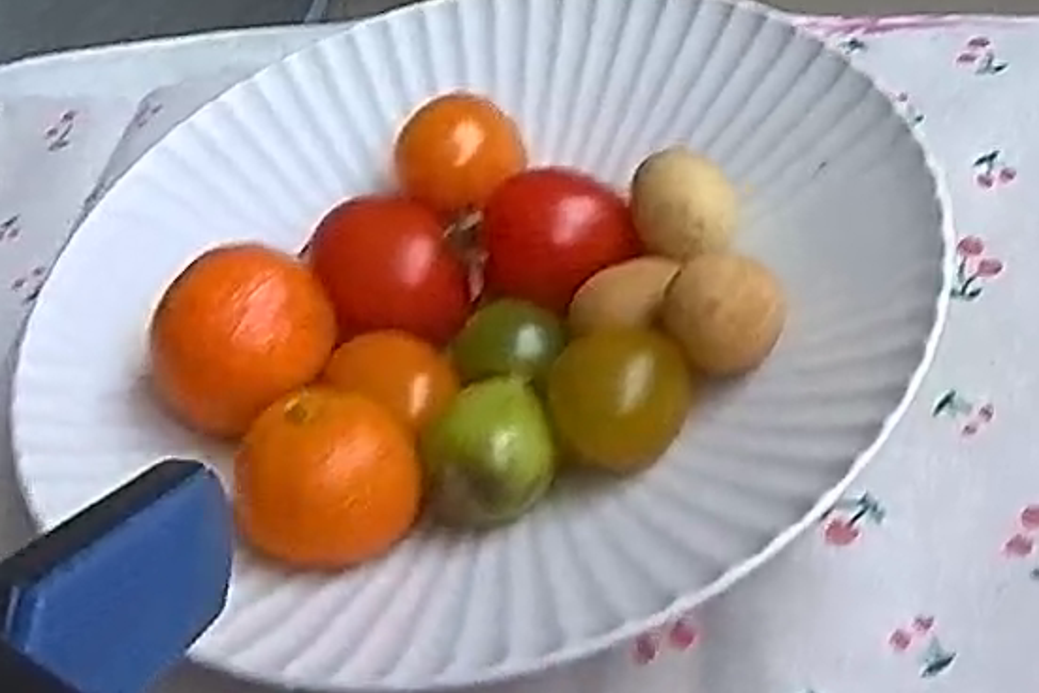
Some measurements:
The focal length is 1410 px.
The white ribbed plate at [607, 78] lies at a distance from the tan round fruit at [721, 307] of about 0.10 m.
